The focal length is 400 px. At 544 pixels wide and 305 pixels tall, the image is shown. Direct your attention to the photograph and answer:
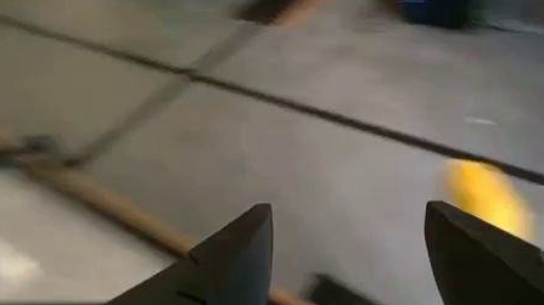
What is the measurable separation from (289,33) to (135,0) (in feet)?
4.75

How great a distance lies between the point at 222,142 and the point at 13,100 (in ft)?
4.53

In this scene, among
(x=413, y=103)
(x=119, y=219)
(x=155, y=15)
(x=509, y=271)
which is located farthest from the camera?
(x=155, y=15)

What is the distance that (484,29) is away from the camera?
94.22 inches

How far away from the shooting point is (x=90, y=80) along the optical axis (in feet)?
8.15

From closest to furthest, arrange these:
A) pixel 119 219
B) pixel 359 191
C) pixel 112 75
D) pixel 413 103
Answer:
pixel 119 219 → pixel 359 191 → pixel 413 103 → pixel 112 75

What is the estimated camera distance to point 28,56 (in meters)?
2.79

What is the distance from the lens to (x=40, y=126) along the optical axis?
219.0 centimetres

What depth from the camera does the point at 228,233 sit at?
84 millimetres

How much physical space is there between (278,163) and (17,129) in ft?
4.77

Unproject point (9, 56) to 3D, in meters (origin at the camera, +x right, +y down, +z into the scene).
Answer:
(-1.774, -0.652, 2.813)

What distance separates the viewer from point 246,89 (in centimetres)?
222.7

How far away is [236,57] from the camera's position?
248.9 centimetres

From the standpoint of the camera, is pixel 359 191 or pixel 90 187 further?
pixel 359 191

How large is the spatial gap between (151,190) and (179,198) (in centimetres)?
14.7

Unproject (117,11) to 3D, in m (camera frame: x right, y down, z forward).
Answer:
(-1.201, -1.107, 3.186)

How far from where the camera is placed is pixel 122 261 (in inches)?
20.66

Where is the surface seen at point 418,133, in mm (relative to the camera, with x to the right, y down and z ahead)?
(694, -93, 1809)

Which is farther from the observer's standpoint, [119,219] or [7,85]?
[7,85]

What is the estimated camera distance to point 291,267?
139.3 centimetres

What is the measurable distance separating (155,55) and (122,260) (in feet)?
7.55

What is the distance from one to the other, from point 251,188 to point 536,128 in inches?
53.00

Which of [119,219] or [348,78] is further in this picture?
[348,78]
